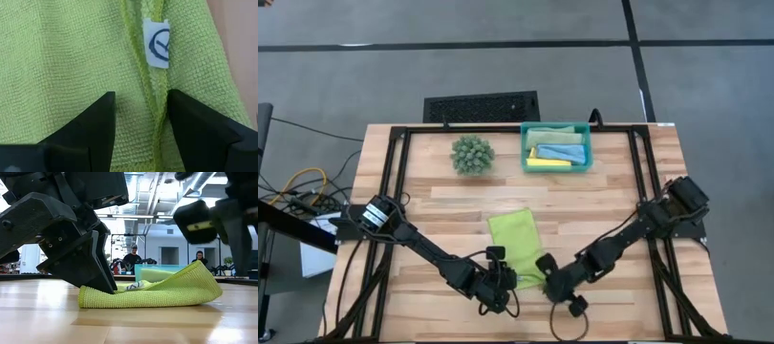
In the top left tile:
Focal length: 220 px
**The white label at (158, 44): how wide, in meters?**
~0.011 m

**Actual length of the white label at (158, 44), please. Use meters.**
~0.021 m

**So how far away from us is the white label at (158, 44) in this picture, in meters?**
~0.102 m

